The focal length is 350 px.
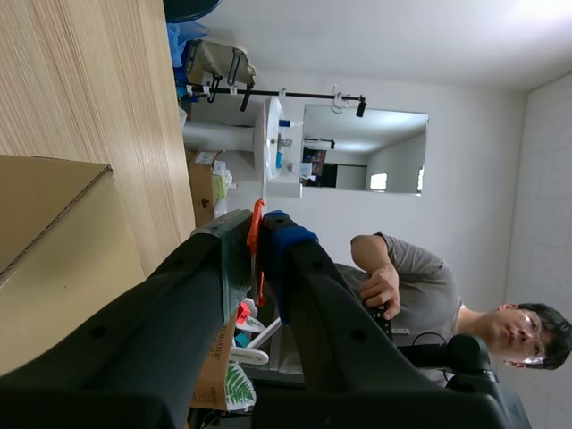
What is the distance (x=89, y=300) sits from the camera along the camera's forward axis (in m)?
0.148

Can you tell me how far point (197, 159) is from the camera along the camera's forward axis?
208.2 cm

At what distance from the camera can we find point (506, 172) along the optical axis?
251.6 cm

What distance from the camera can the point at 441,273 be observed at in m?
1.022

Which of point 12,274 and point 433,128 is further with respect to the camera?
point 433,128

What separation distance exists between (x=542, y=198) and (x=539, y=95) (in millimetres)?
710

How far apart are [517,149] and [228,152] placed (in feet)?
6.760

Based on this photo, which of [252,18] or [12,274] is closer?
[12,274]

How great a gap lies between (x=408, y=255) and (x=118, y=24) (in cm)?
90.1

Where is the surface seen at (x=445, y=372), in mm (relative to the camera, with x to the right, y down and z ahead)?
(439, 455, 983)

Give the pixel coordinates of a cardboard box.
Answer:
(54,259)

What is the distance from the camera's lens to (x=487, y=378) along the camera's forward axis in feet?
2.760

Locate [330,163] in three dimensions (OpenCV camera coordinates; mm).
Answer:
(305, -384, 2730)

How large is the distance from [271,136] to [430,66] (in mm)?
1096

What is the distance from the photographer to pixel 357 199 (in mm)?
2609

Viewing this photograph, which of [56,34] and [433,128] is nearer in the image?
[56,34]

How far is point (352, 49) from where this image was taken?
6.671ft

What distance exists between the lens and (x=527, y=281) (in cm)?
235.7
